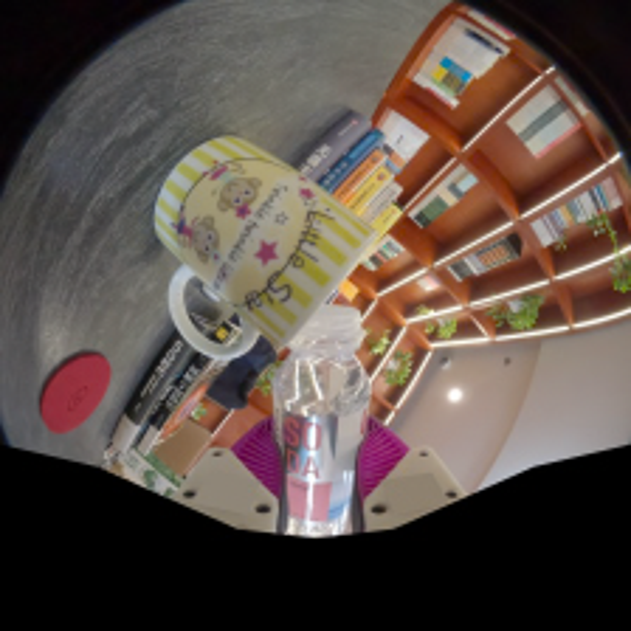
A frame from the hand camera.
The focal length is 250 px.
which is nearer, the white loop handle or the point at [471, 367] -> The white loop handle.
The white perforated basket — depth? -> Not in view.
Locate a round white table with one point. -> Round white table not visible.
